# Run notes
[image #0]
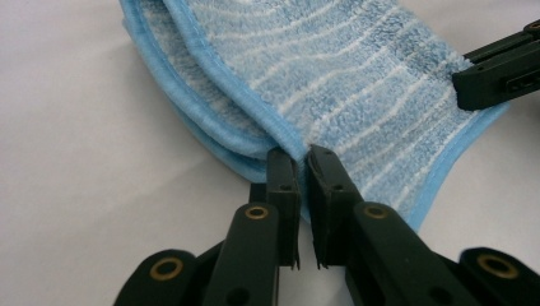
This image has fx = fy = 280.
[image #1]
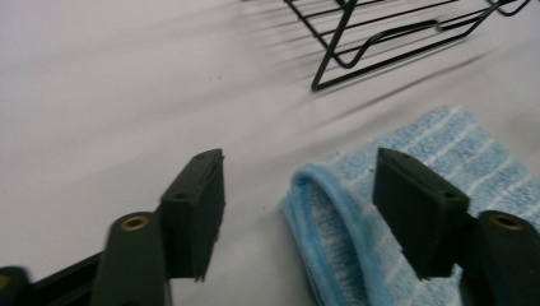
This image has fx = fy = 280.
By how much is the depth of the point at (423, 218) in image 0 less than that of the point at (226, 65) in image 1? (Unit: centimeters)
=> 7.8 cm
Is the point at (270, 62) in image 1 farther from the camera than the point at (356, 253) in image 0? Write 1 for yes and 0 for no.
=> 1
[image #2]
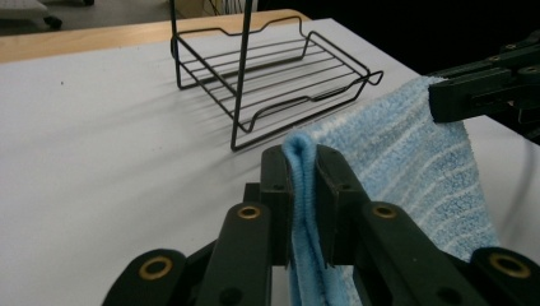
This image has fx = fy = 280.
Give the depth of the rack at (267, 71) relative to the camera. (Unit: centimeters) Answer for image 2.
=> 37.1 cm
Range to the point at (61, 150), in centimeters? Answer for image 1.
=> 14.2 cm
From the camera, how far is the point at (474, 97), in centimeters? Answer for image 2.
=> 15.2 cm
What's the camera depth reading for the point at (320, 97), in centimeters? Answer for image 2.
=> 34.9 cm
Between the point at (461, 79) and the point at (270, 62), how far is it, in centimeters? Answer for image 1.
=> 17.0 cm
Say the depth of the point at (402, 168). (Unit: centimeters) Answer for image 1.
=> 8.4 cm
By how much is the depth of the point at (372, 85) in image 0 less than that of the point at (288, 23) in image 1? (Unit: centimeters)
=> 8.5 cm
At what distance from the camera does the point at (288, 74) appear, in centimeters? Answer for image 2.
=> 37.5 cm
